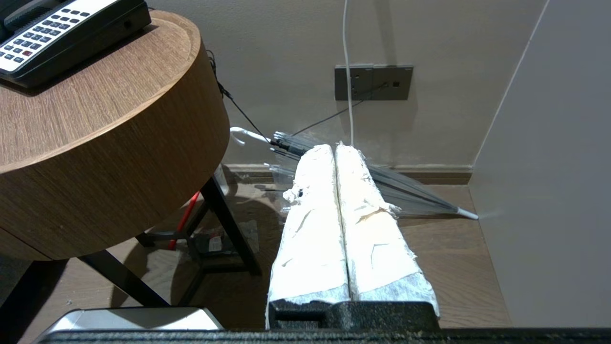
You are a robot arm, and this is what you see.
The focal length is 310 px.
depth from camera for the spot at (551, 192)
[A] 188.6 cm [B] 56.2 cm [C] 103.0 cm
[B]
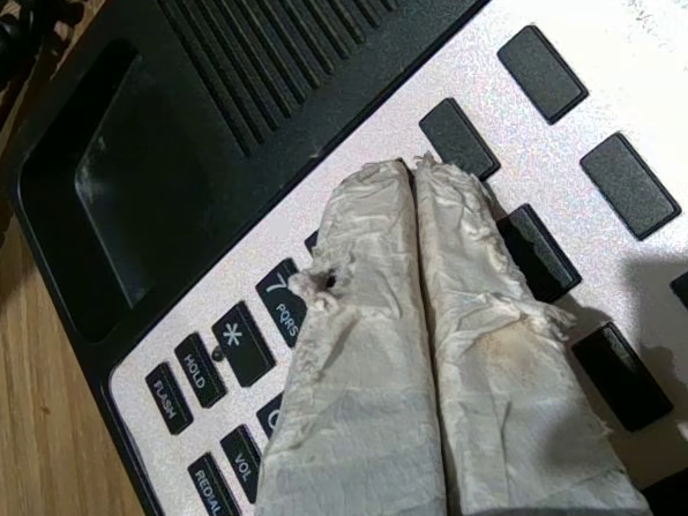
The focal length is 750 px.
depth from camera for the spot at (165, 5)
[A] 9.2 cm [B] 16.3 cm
[B]
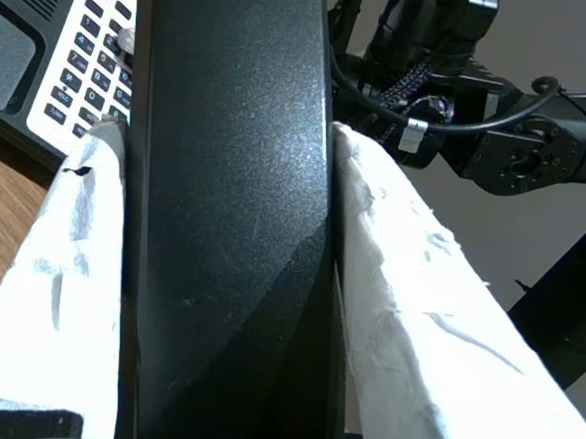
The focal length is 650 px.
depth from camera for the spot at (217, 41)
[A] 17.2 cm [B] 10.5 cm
[B]
